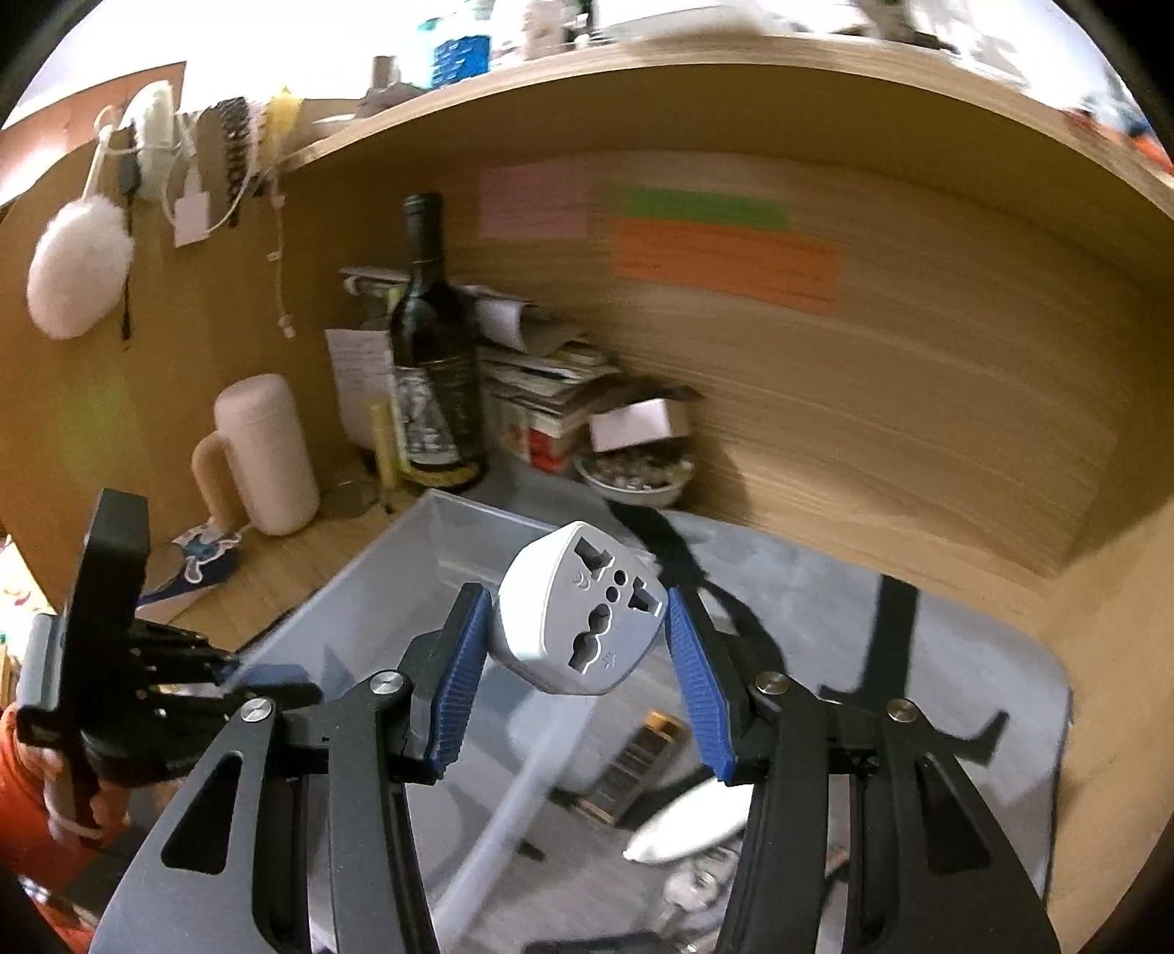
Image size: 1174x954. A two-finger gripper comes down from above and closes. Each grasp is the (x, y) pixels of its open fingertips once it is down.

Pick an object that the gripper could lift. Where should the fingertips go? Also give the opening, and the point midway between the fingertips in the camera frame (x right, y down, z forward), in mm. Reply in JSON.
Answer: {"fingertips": [[583, 828], [673, 713]], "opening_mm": 90, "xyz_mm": [31, 156, 216]}

